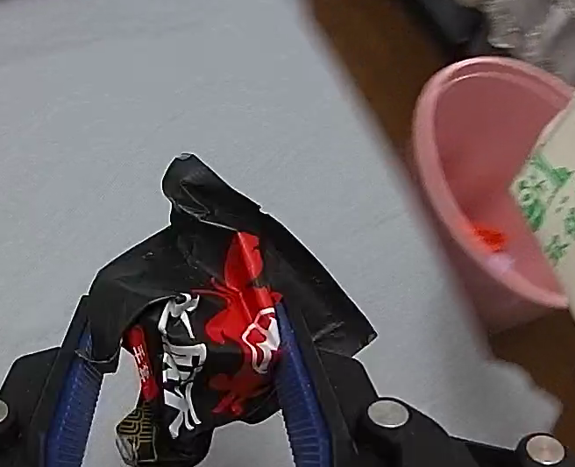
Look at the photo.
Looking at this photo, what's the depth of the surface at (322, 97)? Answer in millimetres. Estimated at 367 millimetres.
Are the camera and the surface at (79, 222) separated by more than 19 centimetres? yes
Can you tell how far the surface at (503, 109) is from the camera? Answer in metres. 0.524 metres or so.
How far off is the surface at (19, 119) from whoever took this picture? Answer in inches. Maybe 12.0 inches.
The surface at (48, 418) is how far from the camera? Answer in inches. That's 3.0 inches.
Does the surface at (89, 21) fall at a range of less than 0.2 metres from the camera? no
